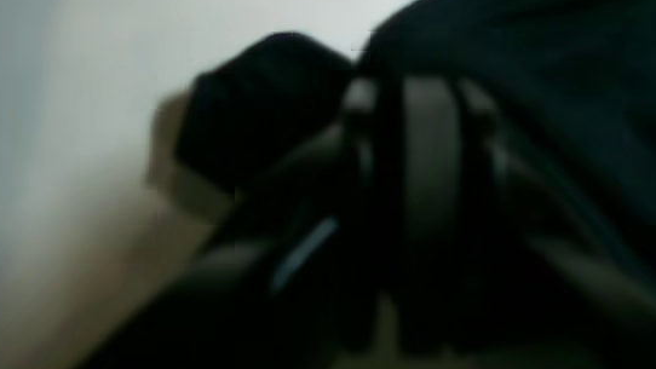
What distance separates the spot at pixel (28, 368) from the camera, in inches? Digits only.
6.4
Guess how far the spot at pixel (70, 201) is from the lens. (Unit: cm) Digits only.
17.3
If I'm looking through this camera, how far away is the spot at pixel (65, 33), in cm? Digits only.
18.1
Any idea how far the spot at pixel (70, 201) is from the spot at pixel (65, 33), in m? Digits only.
0.045
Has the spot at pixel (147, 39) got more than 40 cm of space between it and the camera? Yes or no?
no
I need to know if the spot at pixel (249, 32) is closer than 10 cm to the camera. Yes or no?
no
